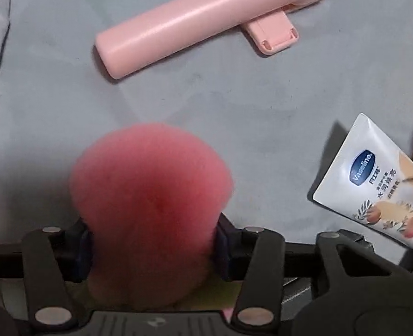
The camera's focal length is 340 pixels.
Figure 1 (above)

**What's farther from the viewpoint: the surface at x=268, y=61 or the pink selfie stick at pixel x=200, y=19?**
surface at x=268, y=61

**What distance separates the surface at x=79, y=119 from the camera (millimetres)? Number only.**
197

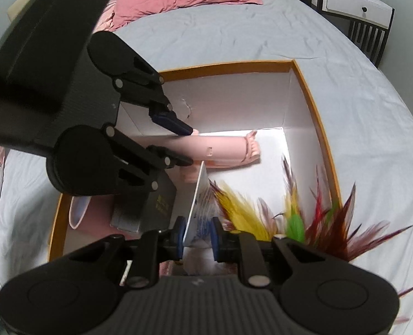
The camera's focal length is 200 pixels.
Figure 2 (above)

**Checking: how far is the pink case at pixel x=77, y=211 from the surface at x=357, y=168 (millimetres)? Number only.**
348

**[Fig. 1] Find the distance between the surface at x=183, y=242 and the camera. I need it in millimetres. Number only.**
128

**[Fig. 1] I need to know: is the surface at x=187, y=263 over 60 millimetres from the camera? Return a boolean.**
true

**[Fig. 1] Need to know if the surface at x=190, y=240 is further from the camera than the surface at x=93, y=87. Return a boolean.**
false

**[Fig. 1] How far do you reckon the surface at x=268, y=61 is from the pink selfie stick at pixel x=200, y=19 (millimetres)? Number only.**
63

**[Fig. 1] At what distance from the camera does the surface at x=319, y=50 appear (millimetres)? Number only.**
248

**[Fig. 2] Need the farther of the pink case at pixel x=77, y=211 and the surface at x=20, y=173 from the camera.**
surface at x=20, y=173

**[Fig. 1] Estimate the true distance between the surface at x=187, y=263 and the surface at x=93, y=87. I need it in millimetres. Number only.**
129

